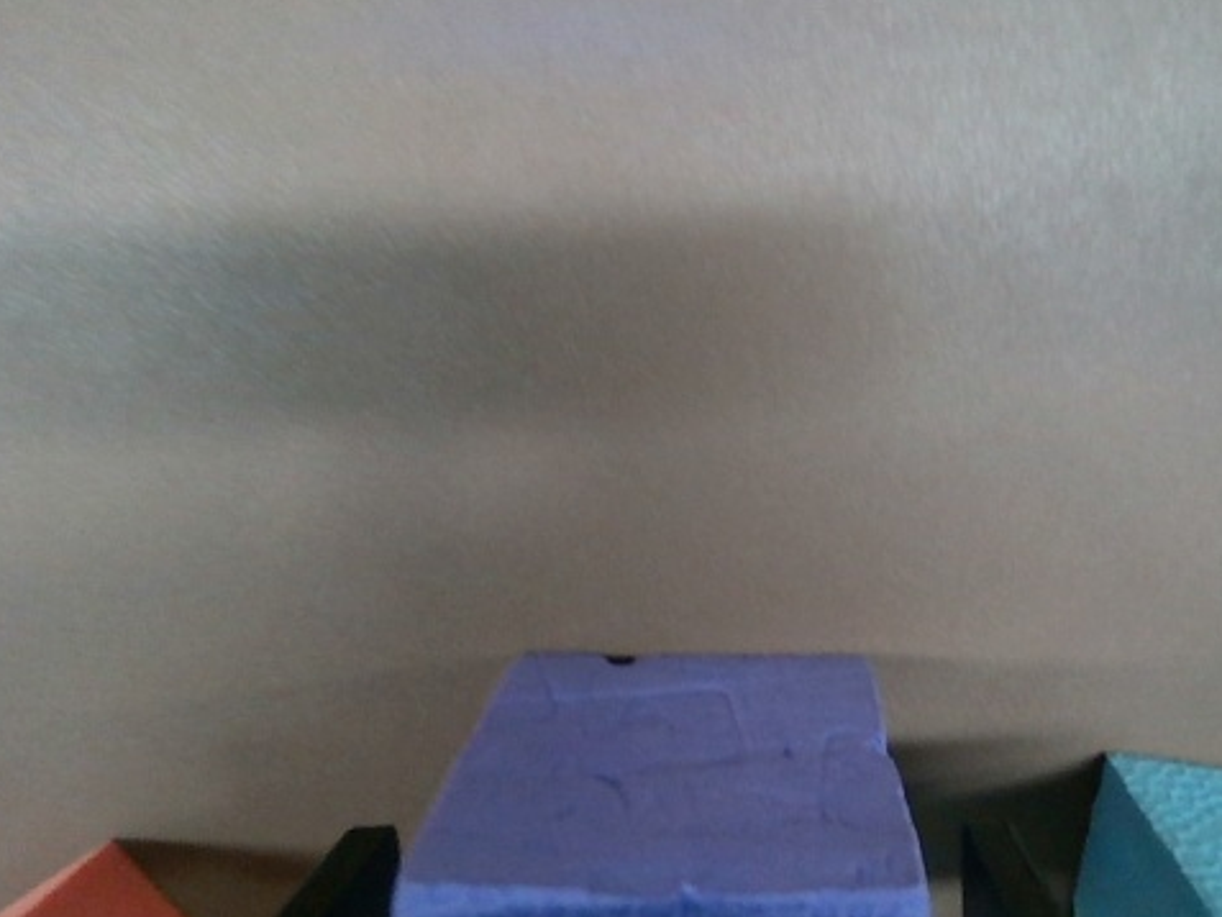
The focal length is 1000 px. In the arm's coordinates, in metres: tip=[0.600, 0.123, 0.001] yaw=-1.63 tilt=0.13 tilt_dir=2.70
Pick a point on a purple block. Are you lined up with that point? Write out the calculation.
Purple block: at (662, 859)
Spot straight below the gripper: (685, 828)
Offset right in the image ≈ 0.002 m
Offset up in the image ≈ 0.028 m (measured in the arm's xy plane; from this camera angle, the point appears below the landing spot)
Image right, in the arm's axes = (cos(yaw), sin(yaw)) = (cos(-1.63), sin(-1.63)) = (-0.059, -0.998)
Image up, in the arm's axes = (-sin(yaw), cos(yaw)) = (0.998, -0.059)
Move = offset right × image right + offset up × image up = 0.002 × (-0.059, -0.998) + 0.028 × (0.998, -0.059) = (0.028, -0.004) m
Target = tip + move = (0.600, 0.123) + (0.028, -0.004) = (0.628, 0.119) m
Distance to move = √(0.028² + (-0.004)²) = 0.028 m
Lined up (within 0.02 m)? 0.028 ≥ 0.02, so no
